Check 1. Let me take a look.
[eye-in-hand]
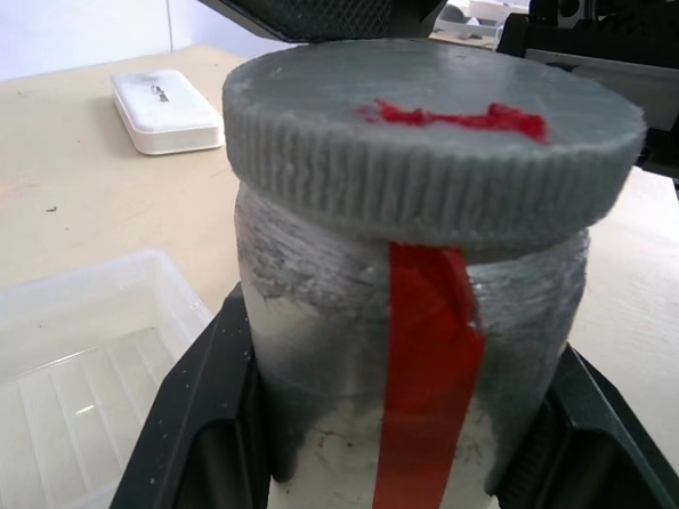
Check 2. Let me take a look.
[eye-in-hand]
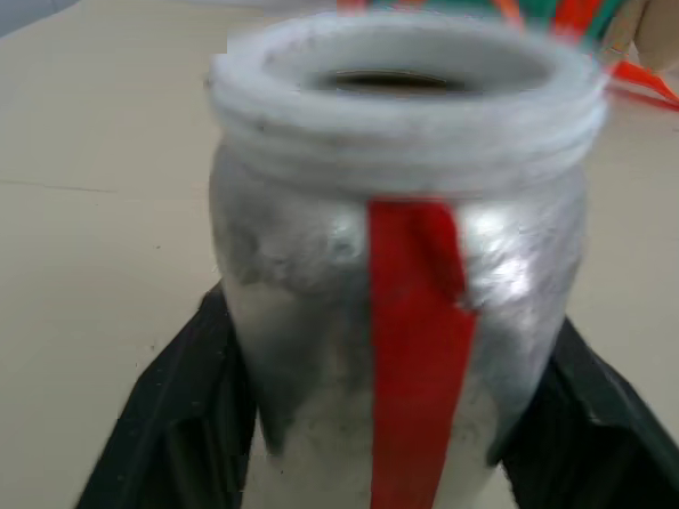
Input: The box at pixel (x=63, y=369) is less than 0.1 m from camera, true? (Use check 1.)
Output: No
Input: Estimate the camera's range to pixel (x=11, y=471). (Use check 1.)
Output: Looks like 0.182 m.
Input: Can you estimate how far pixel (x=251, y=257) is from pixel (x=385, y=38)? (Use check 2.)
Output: Around 0.036 m, point to point.
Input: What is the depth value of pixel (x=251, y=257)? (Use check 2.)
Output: Close to 0.056 m.
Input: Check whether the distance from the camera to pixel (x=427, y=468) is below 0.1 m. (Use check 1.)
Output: Yes
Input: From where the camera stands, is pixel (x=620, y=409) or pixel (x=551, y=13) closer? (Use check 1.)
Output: Pixel (x=620, y=409) is closer.
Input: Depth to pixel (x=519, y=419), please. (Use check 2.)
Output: About 0.064 m.
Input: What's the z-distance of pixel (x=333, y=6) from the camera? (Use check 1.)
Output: 0.071 m or so.
